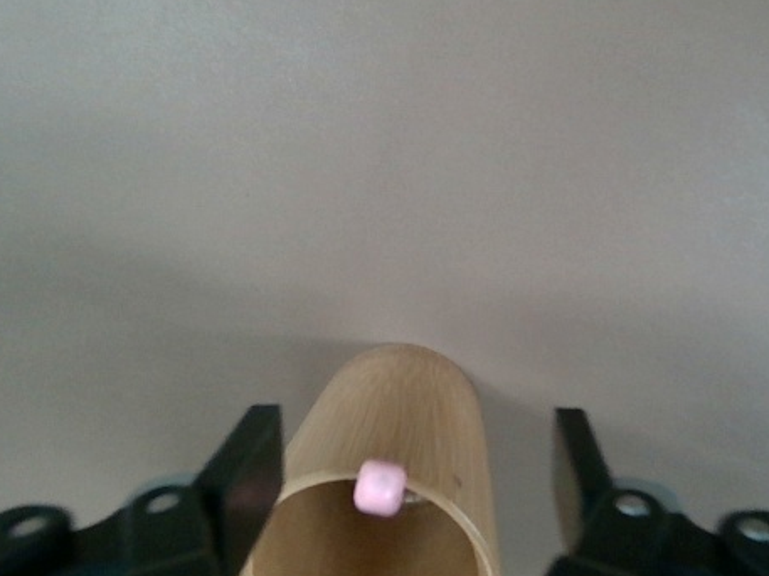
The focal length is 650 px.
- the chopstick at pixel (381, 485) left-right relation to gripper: left
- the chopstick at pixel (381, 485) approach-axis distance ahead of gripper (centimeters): 1.3
